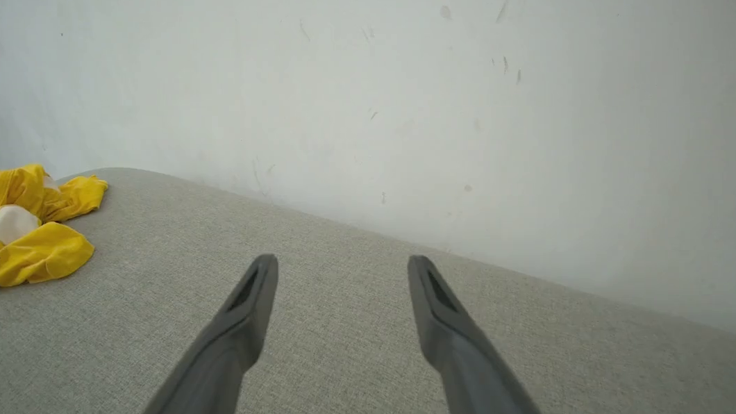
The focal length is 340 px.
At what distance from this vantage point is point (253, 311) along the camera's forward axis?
84 mm

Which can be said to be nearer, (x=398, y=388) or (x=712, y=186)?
(x=398, y=388)

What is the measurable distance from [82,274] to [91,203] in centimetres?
15.7

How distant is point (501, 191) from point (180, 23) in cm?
59.6

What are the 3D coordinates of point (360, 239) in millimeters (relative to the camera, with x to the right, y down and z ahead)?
(-11, 41, 433)

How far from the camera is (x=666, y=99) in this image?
1.215 ft

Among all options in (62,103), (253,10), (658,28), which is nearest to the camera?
(658,28)

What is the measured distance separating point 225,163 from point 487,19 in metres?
0.519

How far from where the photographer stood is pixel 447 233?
53.8 centimetres

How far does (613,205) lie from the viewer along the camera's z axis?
0.430 metres

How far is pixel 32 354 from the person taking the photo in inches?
8.95

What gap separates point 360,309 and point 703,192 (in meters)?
0.399

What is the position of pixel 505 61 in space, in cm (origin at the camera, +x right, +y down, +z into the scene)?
(15.8, -17.0, 41.6)

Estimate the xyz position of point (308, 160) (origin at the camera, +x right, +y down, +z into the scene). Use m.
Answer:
(-0.105, -0.079, 0.590)

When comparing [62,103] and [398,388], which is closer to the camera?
[398,388]

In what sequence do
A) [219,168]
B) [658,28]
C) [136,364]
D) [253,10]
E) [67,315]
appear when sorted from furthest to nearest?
[219,168]
[253,10]
[658,28]
[67,315]
[136,364]

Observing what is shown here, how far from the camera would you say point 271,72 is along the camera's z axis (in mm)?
548

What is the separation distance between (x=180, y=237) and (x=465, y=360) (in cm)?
39.0

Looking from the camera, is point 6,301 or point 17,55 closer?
point 6,301

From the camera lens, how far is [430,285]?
0.302 ft

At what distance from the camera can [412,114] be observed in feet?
1.591

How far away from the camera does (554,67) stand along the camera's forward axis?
1.312ft

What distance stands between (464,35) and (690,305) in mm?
438
